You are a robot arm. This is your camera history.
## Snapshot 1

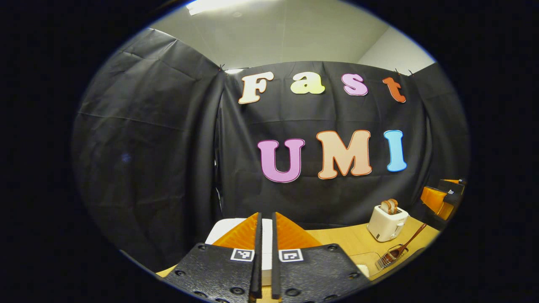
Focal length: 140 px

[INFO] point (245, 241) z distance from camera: 8.1 cm
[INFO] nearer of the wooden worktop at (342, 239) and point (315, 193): the wooden worktop at (342, 239)
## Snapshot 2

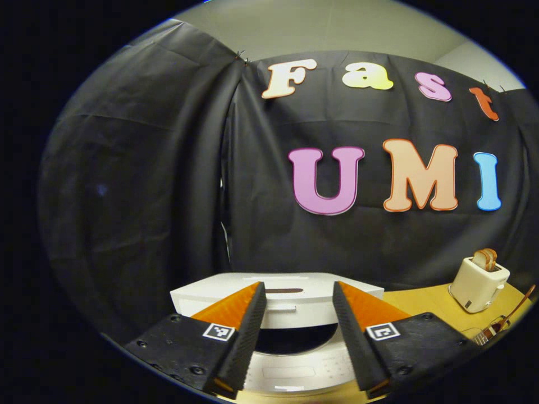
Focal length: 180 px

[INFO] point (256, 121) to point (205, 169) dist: 35.5 cm
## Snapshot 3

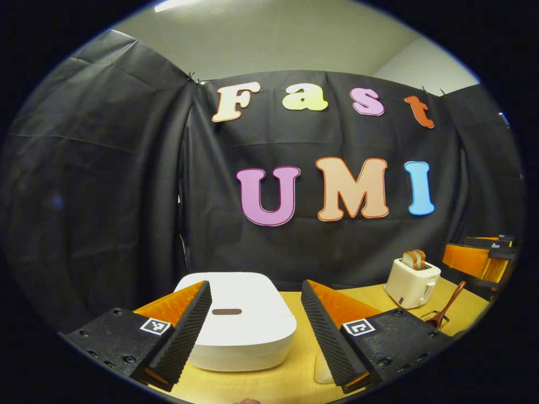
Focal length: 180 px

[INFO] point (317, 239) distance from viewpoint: 63.2 cm
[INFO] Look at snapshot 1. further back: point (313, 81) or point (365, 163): point (313, 81)
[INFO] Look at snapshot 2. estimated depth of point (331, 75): 61.5 cm
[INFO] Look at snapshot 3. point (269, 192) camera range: 67.0 cm
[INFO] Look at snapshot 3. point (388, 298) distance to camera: 47.5 cm
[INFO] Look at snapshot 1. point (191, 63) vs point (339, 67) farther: point (339, 67)
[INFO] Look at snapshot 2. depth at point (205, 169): 69.8 cm
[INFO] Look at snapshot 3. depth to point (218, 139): 71.4 cm
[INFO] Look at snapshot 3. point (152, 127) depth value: 57.0 cm
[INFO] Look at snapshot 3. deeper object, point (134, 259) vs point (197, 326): point (134, 259)
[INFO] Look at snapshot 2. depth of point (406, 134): 48.7 cm
